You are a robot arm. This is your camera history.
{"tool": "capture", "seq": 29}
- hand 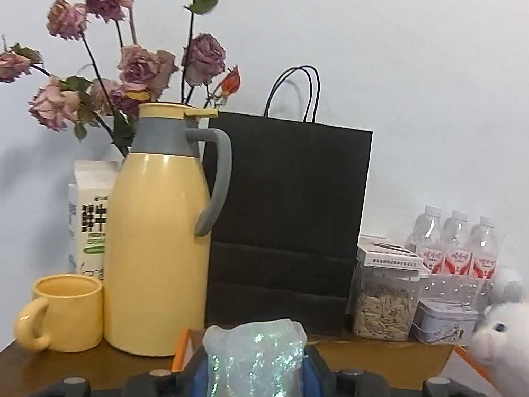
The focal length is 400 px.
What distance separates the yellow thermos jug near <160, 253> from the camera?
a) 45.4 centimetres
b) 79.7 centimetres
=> a
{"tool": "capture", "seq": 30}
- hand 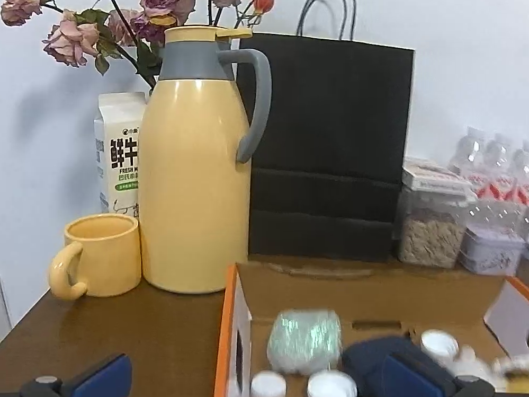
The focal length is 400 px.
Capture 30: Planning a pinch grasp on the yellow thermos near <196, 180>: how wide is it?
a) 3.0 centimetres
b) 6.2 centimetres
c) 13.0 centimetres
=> c
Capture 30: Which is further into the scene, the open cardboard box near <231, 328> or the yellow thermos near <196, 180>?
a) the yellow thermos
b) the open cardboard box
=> a
